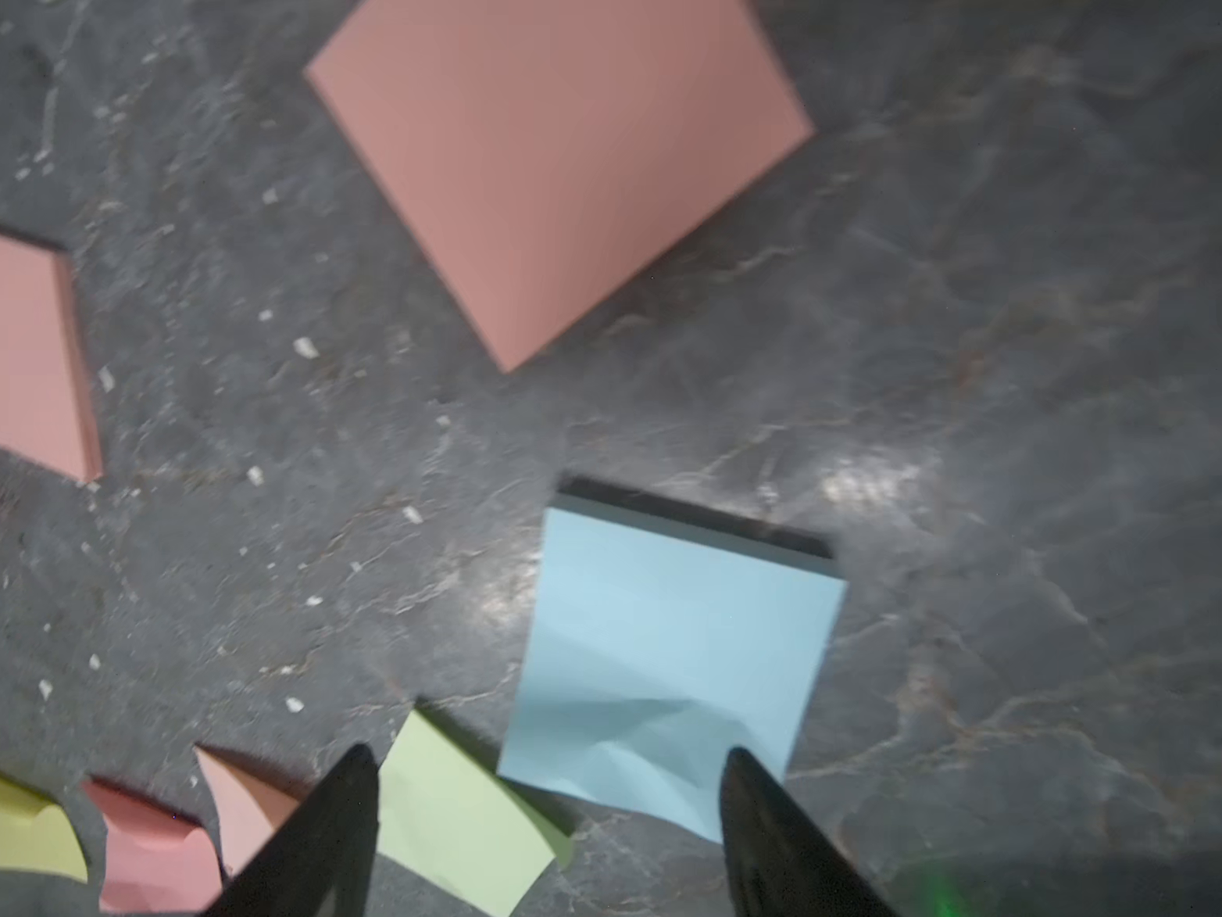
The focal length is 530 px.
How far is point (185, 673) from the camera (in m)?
0.234
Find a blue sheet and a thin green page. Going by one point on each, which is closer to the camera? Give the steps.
Blue sheet: pixel (685, 620), depth ≈ 14.8 cm
Thin green page: pixel (461, 829), depth ≈ 21.7 cm
Compare the depths: 14.8 < 21.7
Closer to the camera: blue sheet
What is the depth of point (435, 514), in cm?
16.8
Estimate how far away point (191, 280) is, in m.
0.162
